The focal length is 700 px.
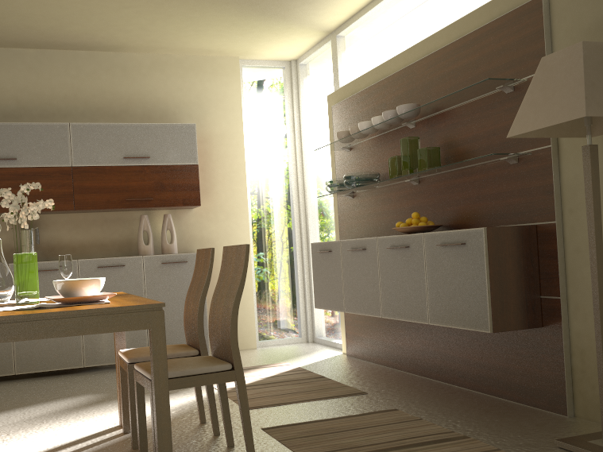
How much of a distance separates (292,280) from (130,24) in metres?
3.02

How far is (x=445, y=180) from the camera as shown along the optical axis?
476 centimetres

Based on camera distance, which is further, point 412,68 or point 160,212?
point 160,212

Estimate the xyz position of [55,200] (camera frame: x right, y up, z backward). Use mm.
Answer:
(-2184, 226, -6188)

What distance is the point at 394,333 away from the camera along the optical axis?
549 centimetres

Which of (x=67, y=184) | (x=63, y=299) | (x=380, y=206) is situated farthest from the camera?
(x=67, y=184)

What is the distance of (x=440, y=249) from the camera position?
4.22 meters

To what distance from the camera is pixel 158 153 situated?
6551 millimetres

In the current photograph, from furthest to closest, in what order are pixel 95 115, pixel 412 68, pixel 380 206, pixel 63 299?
pixel 95 115, pixel 380 206, pixel 412 68, pixel 63 299

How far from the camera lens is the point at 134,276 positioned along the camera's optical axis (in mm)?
6405

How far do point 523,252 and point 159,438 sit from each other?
221 centimetres

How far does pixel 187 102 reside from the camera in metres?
7.03

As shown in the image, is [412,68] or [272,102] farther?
[272,102]

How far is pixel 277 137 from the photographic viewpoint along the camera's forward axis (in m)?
7.48

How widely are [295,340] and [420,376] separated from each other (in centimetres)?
244

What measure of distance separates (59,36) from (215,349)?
400 centimetres

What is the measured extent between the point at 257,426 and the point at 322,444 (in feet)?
1.84

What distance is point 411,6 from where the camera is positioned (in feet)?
17.6

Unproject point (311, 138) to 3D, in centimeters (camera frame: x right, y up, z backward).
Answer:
(10, 90, -728)

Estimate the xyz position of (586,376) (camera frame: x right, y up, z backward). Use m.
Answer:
(1.48, -0.78, -3.68)

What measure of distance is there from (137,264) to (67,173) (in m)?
1.01

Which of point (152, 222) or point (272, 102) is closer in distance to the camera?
point (152, 222)

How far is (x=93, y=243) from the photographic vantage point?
6.62 m
